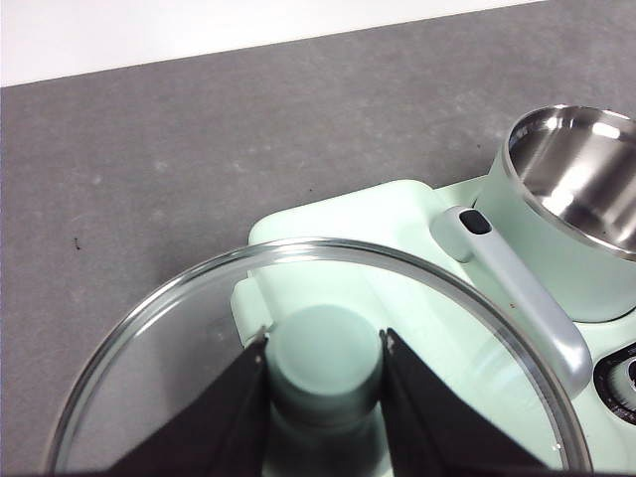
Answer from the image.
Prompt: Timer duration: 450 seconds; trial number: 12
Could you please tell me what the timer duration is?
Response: 450 seconds

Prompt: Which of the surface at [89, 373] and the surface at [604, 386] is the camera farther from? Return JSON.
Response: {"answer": "surface at [604, 386]"}

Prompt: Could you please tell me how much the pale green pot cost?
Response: I can't tell its price from the photo.

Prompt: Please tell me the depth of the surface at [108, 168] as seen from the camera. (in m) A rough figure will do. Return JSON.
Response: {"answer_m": 0.48}

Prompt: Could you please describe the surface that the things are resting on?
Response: They are resting on a flat, dark greyish-brown surface.

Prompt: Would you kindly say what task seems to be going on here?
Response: A gripper seems to be handling a clear lid by its knob, near a pale green cooking appliance.

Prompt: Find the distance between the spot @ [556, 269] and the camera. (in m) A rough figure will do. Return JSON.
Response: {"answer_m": 0.32}

